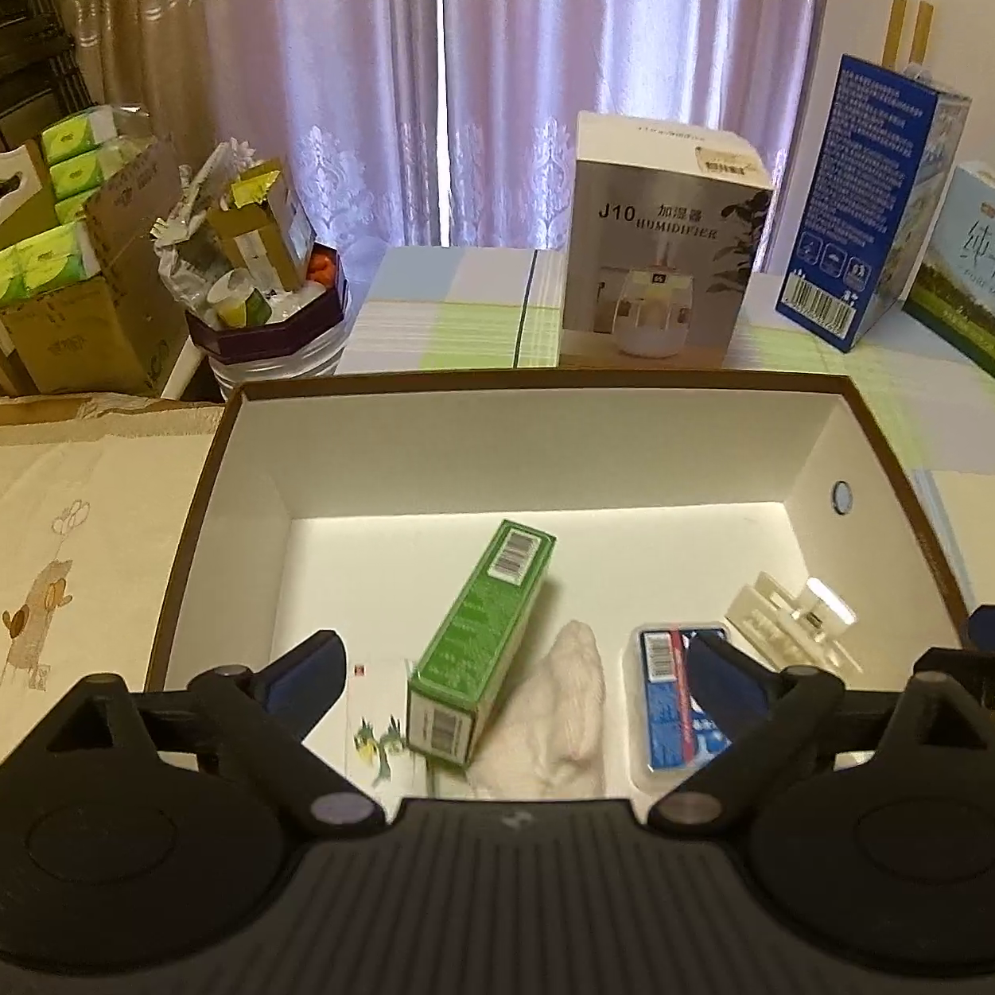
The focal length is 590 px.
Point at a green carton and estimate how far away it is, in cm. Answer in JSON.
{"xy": [455, 685], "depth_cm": 21.7}
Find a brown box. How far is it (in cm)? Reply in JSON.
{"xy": [265, 236], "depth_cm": 80.9}
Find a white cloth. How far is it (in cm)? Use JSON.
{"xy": [543, 742], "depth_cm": 22.1}
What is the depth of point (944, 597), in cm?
21.6
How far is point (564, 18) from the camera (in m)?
0.97
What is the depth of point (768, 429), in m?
0.32
